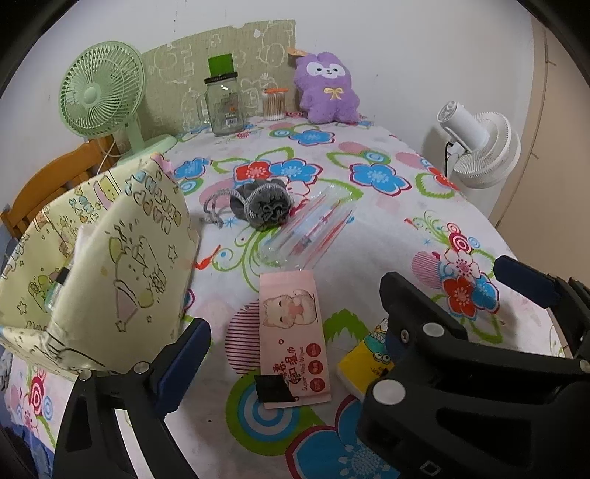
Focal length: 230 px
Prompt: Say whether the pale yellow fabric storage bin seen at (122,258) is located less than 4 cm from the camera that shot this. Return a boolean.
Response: false

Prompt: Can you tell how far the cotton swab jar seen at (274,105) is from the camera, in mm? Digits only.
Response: 442

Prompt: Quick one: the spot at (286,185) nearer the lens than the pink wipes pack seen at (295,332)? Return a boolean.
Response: false

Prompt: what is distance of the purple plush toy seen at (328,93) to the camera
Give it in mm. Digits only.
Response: 391

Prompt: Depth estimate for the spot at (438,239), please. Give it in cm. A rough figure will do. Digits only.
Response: 19

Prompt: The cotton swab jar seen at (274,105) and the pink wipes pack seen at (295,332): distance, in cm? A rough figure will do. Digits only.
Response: 51

